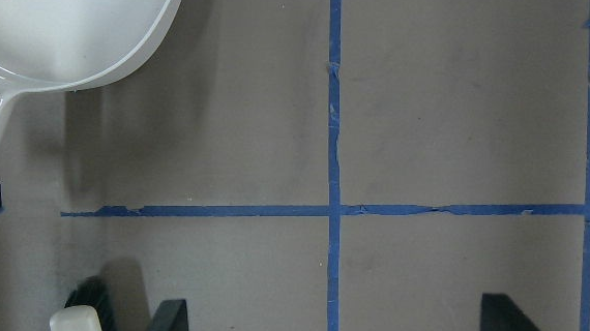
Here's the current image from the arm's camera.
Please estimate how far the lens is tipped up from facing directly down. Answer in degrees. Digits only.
6
